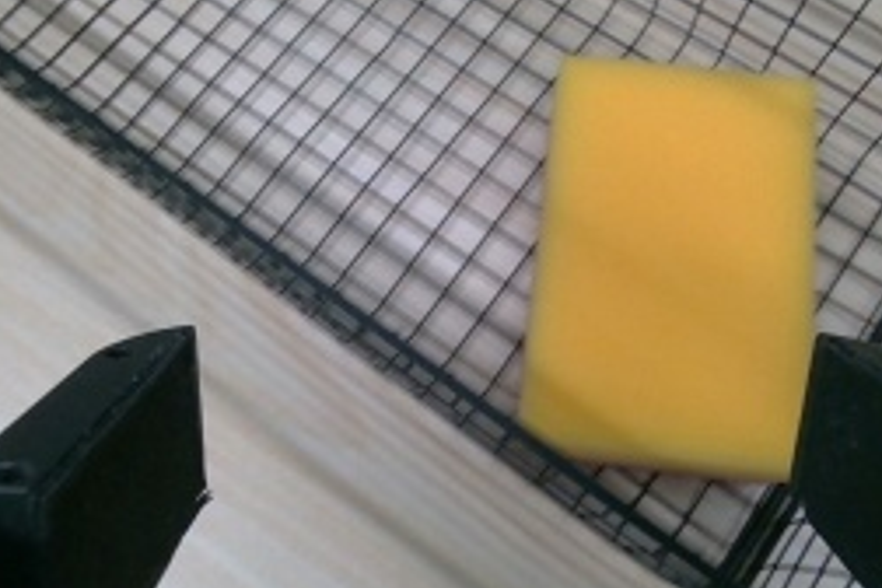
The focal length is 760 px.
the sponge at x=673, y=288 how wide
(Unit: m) Looks like 0.068 m.
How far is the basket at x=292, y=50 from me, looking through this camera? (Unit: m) About 0.251 m from the camera.
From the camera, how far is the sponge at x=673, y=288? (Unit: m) 0.188 m or so.
